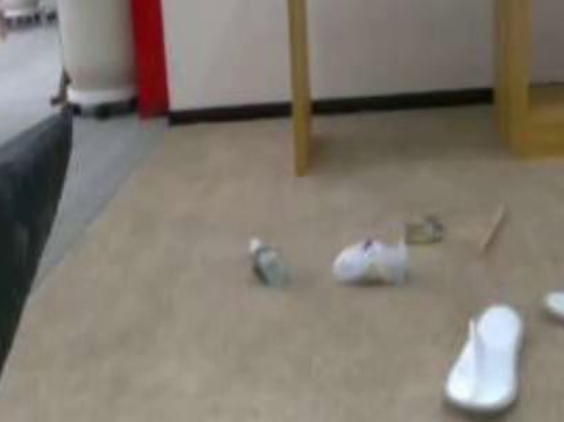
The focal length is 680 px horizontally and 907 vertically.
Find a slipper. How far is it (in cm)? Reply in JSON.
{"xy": [481, 382], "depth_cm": 102.9}
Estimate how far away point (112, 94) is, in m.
2.807
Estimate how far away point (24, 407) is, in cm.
112.5
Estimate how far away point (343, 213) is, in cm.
172.8
